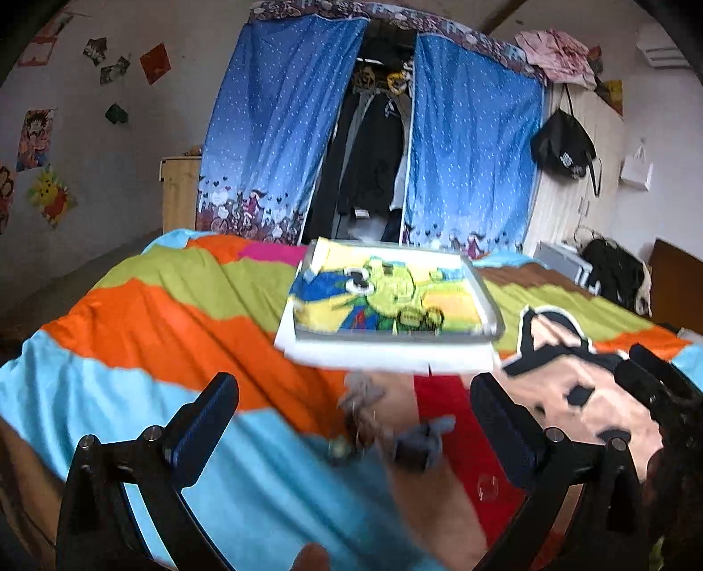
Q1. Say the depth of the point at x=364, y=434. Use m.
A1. 0.278 m or so.

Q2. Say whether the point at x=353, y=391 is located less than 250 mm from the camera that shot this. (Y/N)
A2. N.

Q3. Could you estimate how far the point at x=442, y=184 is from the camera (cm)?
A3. About 114.4 cm.

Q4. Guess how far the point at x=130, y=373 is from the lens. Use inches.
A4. Estimated at 9.4 in.

